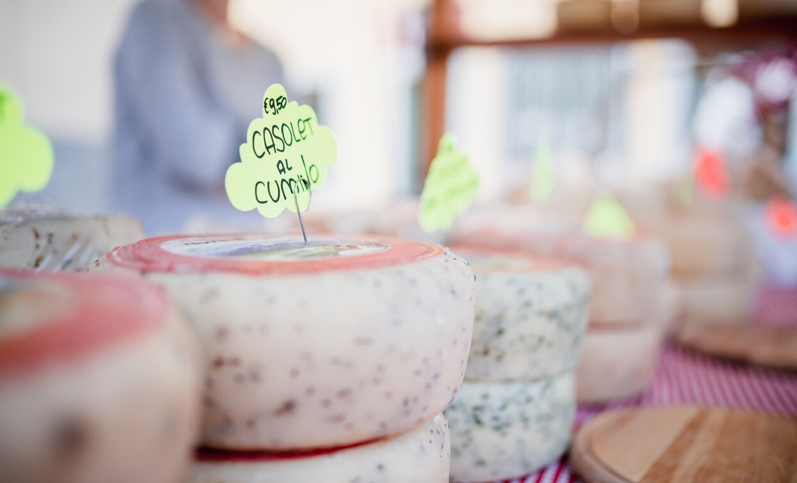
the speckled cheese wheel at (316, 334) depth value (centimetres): 44.2
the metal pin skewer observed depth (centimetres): 57.8
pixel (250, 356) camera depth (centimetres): 43.5
